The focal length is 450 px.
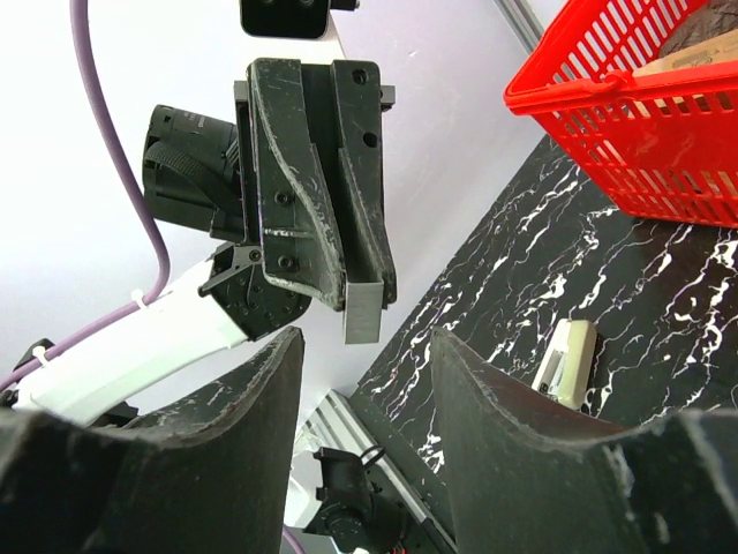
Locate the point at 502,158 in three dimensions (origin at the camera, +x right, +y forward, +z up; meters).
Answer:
(0.242, 0.848, 0.232)

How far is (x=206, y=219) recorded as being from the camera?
0.292 meters

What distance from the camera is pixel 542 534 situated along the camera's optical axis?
61mm

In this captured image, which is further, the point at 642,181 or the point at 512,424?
the point at 642,181

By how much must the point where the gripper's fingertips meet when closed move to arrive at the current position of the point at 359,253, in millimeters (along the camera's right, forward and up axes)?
(-4, 24, 30)

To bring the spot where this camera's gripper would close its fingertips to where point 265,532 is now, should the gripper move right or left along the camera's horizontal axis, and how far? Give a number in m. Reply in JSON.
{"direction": "left", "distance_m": 0.021}

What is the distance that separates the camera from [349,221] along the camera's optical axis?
189 mm

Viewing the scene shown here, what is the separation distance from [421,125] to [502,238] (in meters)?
0.236

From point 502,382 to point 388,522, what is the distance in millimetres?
492

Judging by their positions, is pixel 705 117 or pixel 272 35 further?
pixel 705 117

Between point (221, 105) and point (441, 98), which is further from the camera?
point (441, 98)

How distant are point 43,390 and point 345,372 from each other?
1.792 feet

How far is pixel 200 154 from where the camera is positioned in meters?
0.268

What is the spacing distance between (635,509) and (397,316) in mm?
786

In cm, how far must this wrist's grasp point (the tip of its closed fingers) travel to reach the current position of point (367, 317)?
1.0

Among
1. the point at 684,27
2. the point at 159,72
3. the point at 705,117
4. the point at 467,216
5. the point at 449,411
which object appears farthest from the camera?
the point at 467,216

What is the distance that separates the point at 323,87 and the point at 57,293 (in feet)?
1.970

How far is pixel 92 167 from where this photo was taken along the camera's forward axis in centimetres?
60.4

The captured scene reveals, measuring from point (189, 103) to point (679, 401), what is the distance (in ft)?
2.250

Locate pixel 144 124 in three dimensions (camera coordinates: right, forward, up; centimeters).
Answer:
(-31.0, 60.7, 21.4)

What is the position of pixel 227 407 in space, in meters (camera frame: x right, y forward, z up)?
(-0.027, 0.082, -0.023)

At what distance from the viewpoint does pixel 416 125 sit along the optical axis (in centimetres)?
76.8

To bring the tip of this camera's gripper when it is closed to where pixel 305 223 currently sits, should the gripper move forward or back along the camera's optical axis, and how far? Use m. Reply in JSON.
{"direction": "forward", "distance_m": 0.037}

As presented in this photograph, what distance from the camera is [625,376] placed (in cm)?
47.3

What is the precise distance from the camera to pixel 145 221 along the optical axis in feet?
0.937

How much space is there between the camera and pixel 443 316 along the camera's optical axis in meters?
0.738

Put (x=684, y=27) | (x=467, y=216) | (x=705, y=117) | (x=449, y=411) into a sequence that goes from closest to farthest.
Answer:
(x=449, y=411), (x=705, y=117), (x=684, y=27), (x=467, y=216)
